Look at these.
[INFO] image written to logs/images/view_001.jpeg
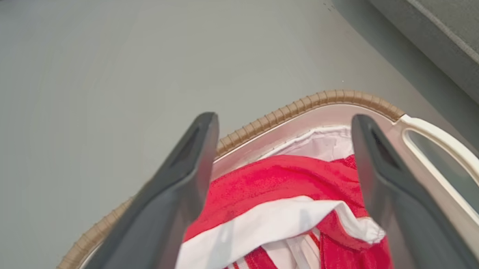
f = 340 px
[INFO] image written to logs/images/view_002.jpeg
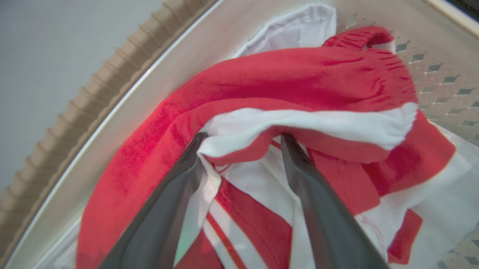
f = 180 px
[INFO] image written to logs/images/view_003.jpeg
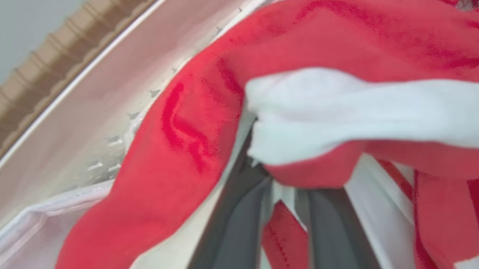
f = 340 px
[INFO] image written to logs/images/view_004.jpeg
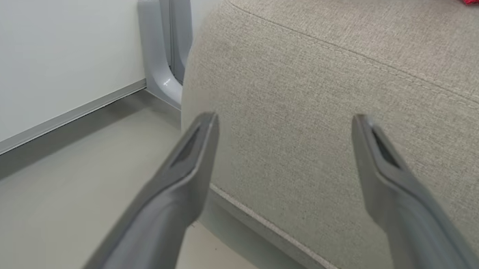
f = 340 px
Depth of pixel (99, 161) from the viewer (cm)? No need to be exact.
around 63 centimeters
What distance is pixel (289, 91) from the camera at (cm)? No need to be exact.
around 30 centimeters
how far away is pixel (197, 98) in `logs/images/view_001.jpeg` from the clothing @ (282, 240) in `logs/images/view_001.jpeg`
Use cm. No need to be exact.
around 28 centimeters
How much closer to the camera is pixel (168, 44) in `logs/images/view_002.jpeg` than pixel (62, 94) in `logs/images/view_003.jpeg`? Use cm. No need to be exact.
3 centimeters
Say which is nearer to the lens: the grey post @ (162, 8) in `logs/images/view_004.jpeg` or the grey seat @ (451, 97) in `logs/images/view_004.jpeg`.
the grey seat
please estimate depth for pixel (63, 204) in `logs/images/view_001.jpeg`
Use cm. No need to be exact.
around 43 centimeters
